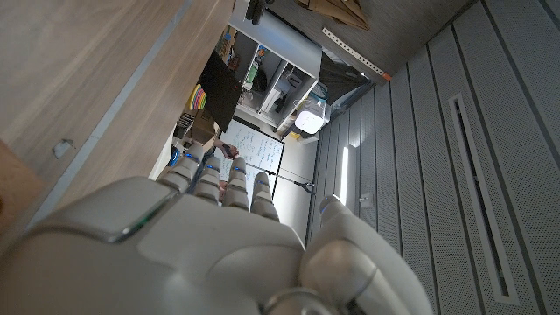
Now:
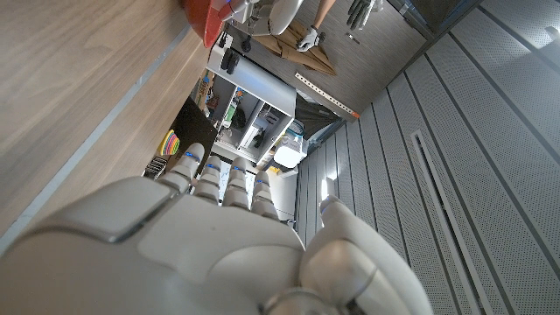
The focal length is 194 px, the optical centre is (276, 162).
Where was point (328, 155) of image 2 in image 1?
[352, 121]
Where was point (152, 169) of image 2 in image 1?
[182, 123]
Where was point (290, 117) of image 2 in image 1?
[313, 79]
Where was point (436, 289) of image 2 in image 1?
[454, 257]
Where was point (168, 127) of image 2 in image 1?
[195, 81]
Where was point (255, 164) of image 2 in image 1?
[276, 129]
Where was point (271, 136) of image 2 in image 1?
[293, 99]
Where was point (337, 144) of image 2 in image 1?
[362, 110]
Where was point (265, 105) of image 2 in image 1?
[288, 65]
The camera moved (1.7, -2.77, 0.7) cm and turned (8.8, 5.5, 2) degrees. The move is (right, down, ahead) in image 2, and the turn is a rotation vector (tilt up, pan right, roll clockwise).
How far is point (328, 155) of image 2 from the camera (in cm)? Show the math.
In image 1: (352, 121)
Lens distortion: small
Without the rotation = (352, 121) rotated by (-8.8, -5.5, -2) degrees = (329, 150)
Shift in y = 150 − 155 = -5 px, too small to triangulate
Depth ≈ 265.2 cm
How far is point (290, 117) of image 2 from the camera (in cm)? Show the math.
In image 1: (313, 79)
Lens distortion: small, but non-square pixels can throw off triangulation
Depth ≈ 209.0 cm
